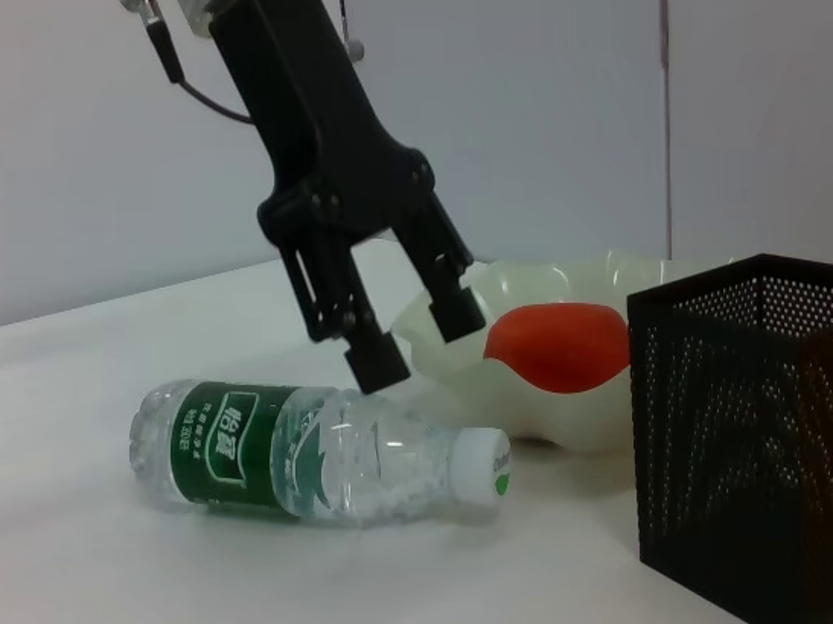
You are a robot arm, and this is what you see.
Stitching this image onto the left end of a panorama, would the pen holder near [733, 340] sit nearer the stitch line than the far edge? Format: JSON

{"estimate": "yes"}

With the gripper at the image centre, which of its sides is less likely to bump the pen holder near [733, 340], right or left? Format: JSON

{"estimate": "left"}

